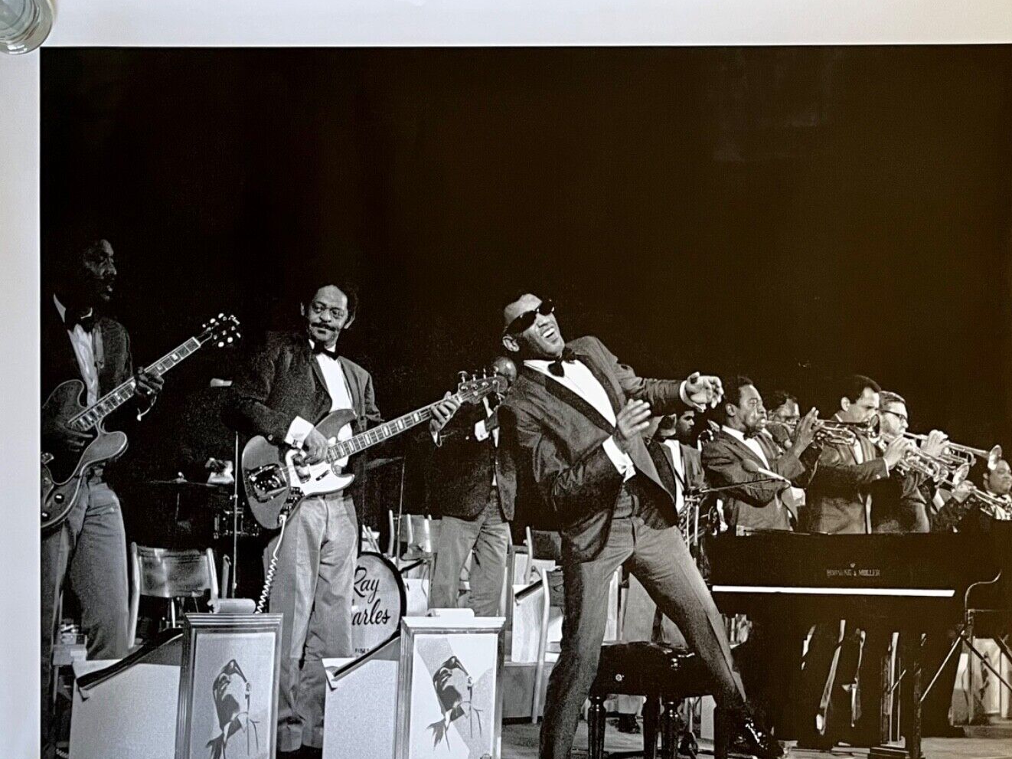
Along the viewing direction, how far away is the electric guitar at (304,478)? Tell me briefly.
Somewhere near 3.70 m.
